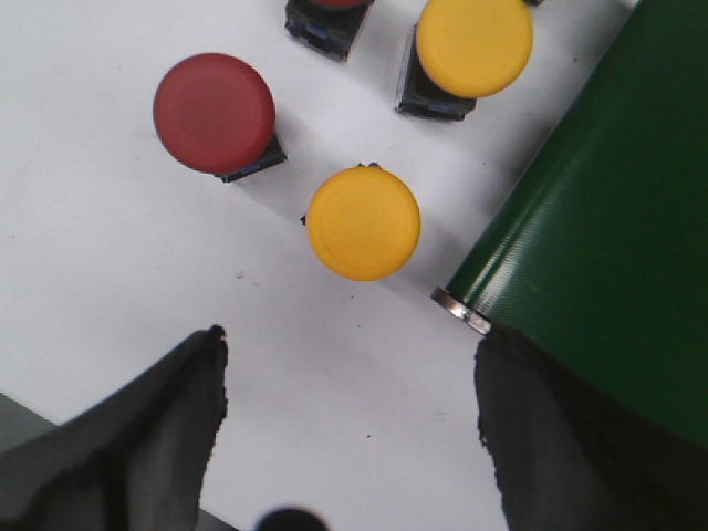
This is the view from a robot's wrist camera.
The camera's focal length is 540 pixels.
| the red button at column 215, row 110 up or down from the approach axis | up |
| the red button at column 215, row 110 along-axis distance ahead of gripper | 8.2 centimetres |
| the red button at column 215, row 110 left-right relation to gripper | left |
